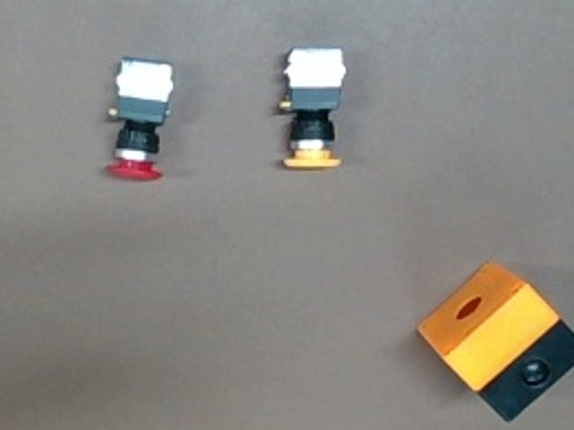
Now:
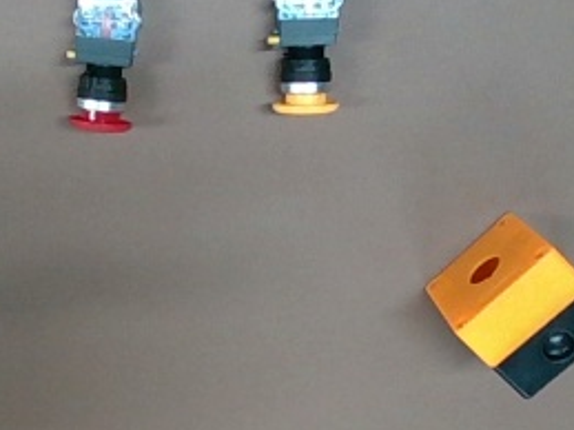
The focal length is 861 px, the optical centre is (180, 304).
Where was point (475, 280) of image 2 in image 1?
[460, 316]
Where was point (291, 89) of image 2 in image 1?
[300, 146]
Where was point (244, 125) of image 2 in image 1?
[259, 177]
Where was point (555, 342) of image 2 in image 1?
[531, 369]
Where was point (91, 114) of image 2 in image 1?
[128, 163]
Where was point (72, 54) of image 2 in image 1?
[113, 111]
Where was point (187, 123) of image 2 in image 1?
[209, 175]
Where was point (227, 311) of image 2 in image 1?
[239, 345]
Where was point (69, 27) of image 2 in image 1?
[113, 89]
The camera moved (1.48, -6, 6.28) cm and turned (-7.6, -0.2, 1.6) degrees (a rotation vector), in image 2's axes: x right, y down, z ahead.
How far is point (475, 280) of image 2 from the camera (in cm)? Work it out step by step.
In image 1: (460, 316)
Lens distortion: small
Without the rotation = (460, 316) rotated by (7.6, 0.2, -1.6) degrees = (464, 193)
Disparity in y = 193 - 280 = -87 px
Pixels from centre = 193 - 304 = -111 px
Depth = (focal length · move down - pixels from centre · move ahead) / disparity = (861 · (-6) - (-111) · 6.28) / (-87) = (-5166 - (-697.08)) / (-87) = -4468.92 / (-87) = 51.4 cm
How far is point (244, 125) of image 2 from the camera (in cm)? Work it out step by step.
In image 1: (259, 177)
Lens distortion: small
Without the rotation = (259, 177) rotated by (7.6, 0.2, -1.6) degrees = (259, 55)
Disparity in y = 55 - 125 = -70 px
Pixels from centre = 55 - 304 = -249 px
Depth = (focal length · move down - pixels from centre · move ahead) / disparity = (861 · (-6) - (-249) · 6.28) / (-70) = (-5166 - (-1563.72)) / (-70) = -3602.28 / (-70) = 51.5 cm
